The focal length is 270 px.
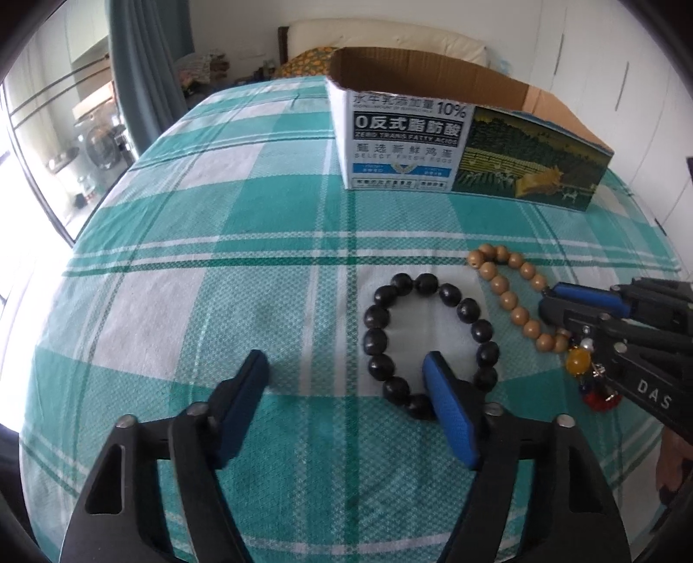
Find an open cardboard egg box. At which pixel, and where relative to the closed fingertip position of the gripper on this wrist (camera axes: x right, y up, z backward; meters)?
[459,143], offset (0.083, 0.138, -0.029)

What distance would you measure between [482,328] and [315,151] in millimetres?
216

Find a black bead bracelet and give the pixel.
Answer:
[429, 338]

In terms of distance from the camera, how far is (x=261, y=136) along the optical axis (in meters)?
0.27

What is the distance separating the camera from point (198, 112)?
1.223 ft

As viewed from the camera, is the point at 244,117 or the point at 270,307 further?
the point at 244,117

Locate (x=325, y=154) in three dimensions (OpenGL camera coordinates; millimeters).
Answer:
(-18, 126, -233)

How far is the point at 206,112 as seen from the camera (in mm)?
362

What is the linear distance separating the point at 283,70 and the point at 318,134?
1898 millimetres

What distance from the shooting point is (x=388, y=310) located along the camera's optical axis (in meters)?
0.14

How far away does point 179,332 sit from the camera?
0.424 feet

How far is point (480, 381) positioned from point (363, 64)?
13.85 inches

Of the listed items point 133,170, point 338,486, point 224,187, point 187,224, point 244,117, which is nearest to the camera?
point 338,486

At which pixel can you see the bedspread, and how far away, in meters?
(216,260), 0.159 meters

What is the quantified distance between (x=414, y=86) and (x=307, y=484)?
407mm

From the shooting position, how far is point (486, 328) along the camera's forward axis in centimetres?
11.9

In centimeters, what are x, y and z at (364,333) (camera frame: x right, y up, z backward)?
(1.0, -2.2, -12.4)

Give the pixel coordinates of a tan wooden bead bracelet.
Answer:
(507, 295)

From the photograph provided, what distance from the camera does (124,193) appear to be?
0.22 meters

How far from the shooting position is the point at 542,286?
140 mm

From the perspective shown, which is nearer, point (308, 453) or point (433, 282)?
point (308, 453)
